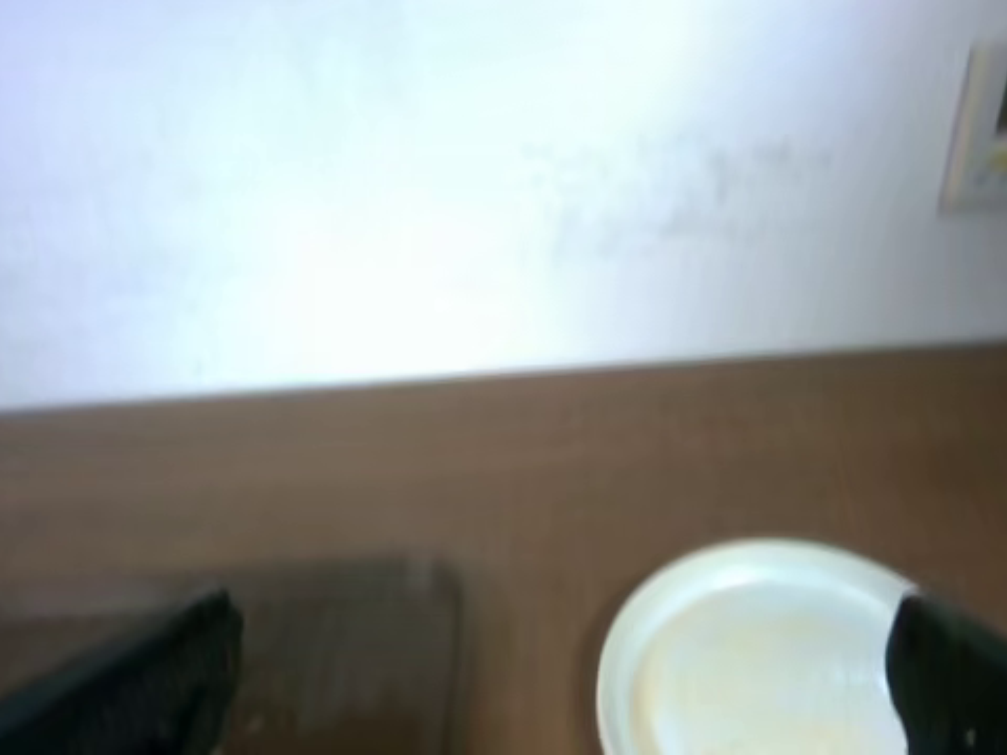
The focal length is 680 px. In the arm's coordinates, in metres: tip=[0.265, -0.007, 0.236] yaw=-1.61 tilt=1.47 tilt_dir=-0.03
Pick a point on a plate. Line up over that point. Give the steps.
Plate: pixel (741, 661)
Spot straight below the gripper: below the image
Error right in the image ≈ 0.075 m
Error up in the image ≈ 0.167 m
Image right, in the arm's axes = (cos(yaw), sin(yaw)) = (cos(-1.61), sin(-1.61)) = (-0.039, -0.999)
Image up, in the arm's axes = (-sin(yaw), cos(yaw)) = (0.999, -0.039)
Move = error right × image right + error up × image up = 0.075 × (-0.039, -0.999) + 0.167 × (0.999, -0.039) = (0.164, -0.081) m
New position = tip + move = (0.265, -0.007) + (0.164, -0.081) = (0.429, -0.088) m
Distance to move = √(0.164² + (-0.081)²) = 0.183 m
Lined up before the move (within 0.02 m)? 0.183 ≥ 0.02, so no
